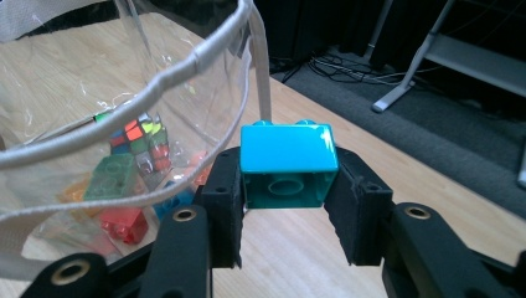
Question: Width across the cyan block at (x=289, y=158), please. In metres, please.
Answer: About 0.028m

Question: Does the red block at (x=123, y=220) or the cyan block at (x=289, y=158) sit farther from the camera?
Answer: The red block

